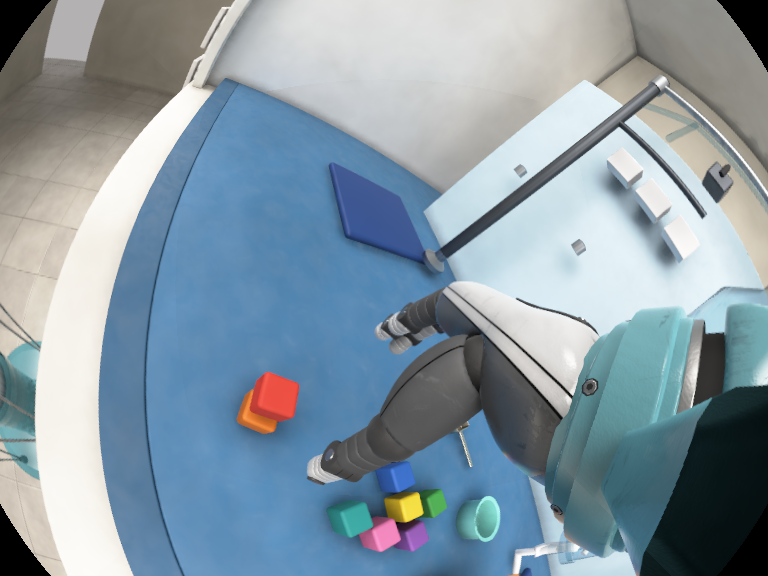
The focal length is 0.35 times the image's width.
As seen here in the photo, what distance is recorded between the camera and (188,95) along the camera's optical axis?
1.675ft

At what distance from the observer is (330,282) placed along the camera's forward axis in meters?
0.478

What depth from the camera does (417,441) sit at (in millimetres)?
83

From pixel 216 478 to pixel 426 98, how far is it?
1.295m

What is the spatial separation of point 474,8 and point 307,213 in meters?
1.027

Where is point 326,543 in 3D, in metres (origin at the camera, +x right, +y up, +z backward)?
(-0.071, -0.317, -0.215)

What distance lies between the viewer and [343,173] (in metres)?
0.703

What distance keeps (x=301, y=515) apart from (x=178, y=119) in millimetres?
870

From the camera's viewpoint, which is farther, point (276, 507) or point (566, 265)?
point (566, 265)

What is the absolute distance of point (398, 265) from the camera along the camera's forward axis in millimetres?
675

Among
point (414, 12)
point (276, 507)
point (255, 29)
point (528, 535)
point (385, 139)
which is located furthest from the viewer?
point (385, 139)

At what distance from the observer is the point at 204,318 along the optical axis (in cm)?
28.4

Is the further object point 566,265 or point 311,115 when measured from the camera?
point 311,115

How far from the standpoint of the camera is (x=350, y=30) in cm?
60.2

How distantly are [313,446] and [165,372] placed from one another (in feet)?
0.669

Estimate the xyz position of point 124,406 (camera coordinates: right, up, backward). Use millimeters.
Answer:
(-270, -123, -161)

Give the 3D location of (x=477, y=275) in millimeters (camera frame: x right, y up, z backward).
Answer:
(306, 41, -833)

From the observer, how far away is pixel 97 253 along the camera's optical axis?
22.6 cm

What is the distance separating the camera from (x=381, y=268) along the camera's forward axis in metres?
0.615

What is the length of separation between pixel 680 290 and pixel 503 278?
550mm

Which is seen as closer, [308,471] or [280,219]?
[308,471]

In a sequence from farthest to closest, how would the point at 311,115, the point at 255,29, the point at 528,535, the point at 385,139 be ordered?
1. the point at 385,139
2. the point at 311,115
3. the point at 255,29
4. the point at 528,535

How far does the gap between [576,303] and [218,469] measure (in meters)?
0.816
